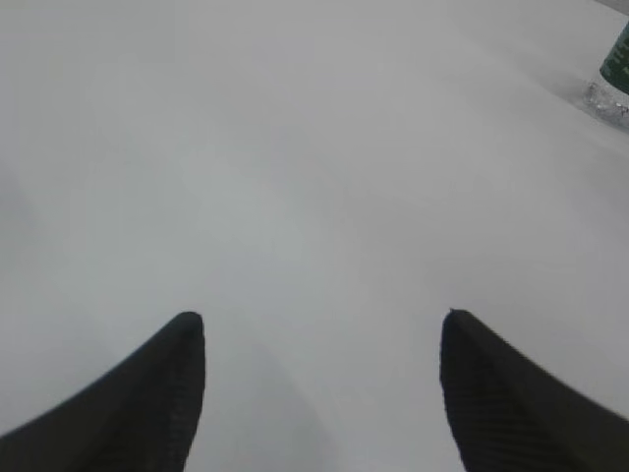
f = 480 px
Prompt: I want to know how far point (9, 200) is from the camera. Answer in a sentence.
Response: The range from the camera to point (9, 200) is 0.222 meters.

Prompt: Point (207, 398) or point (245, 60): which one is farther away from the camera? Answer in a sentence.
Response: Of the pair point (207, 398) and point (245, 60), the one farther out is point (245, 60).

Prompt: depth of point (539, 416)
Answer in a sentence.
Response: From where the picture was taken, point (539, 416) is about 0.075 meters away.

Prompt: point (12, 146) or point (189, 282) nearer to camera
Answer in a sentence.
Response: Depth-wise, of point (12, 146) and point (189, 282), the nearer is point (189, 282).

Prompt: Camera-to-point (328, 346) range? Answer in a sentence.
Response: The depth of point (328, 346) is 0.198 meters.

